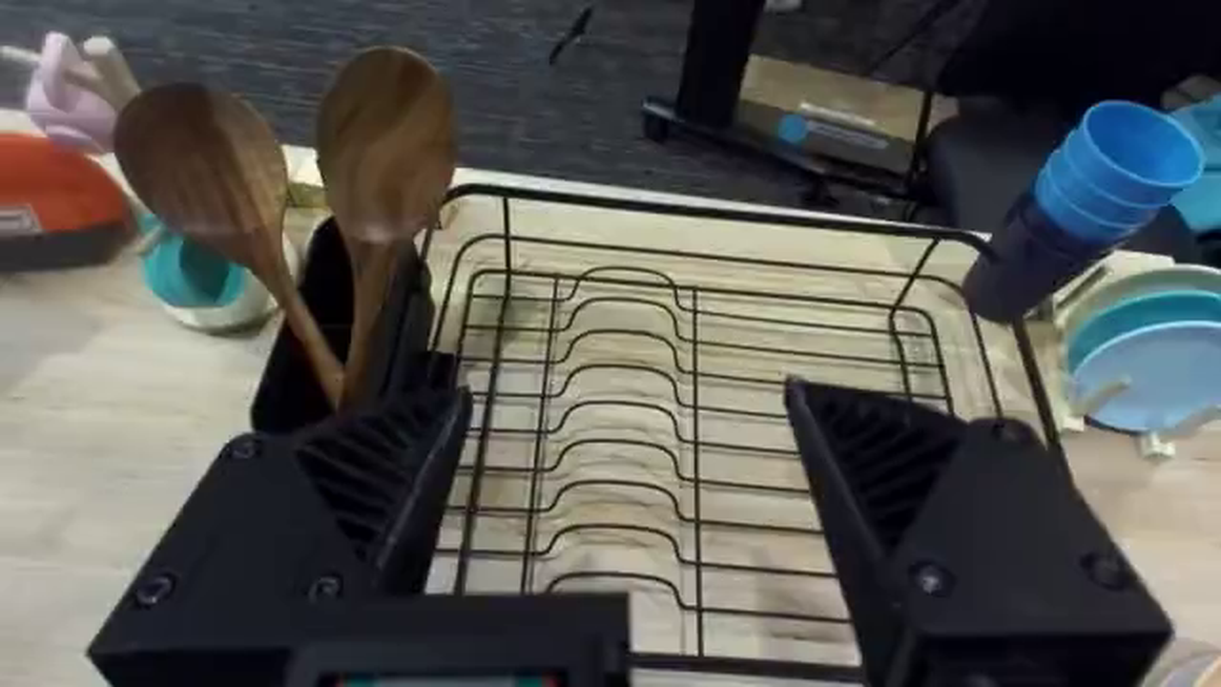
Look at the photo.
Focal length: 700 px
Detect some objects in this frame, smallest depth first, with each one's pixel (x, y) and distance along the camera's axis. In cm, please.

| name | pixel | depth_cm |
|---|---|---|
| wooden spoon | [201, 159] | 34.1 |
| wooden spoon | [386, 123] | 35.4 |
| black utensil holder | [289, 395] | 38.4 |
| pink plastic object | [69, 115] | 39.0 |
| blue plastic cup | [1063, 176] | 47.1 |
| blue plate | [1134, 313] | 47.8 |
| blue plastic cup | [1061, 208] | 47.8 |
| blue plastic cup | [1132, 153] | 48.4 |
| blue plate | [1172, 371] | 48.7 |
| orange and black object | [60, 208] | 50.6 |
| black wire dish rack | [624, 363] | 53.5 |
| black chair | [1027, 71] | 126.7 |
| cardboard box | [861, 121] | 183.8 |

